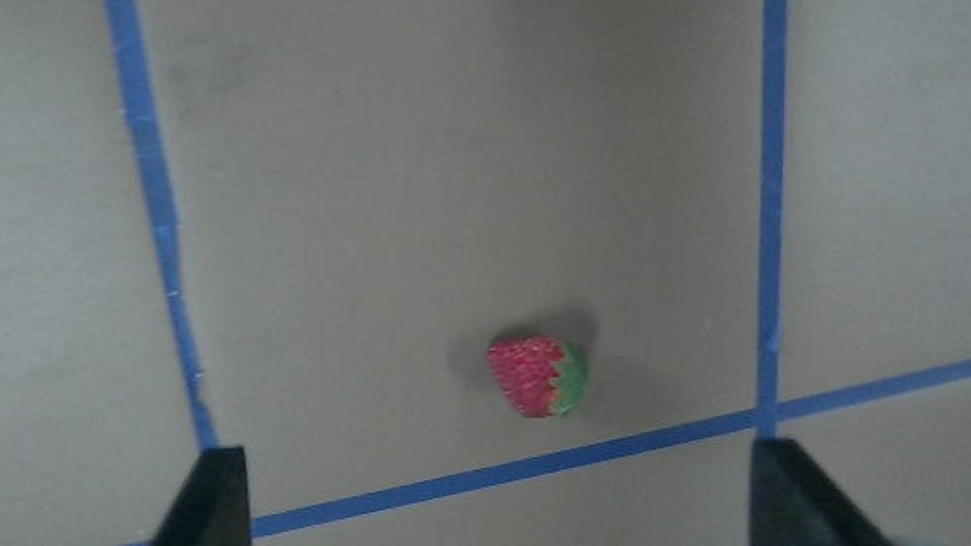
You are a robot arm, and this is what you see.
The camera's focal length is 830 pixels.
* **lateral correction for the strawberry seen at column 541, row 370:** Right 2.9 centimeters.
* **remaining stroke from the jaw tips to the strawberry seen at column 541, row 370:** 15.4 centimeters.
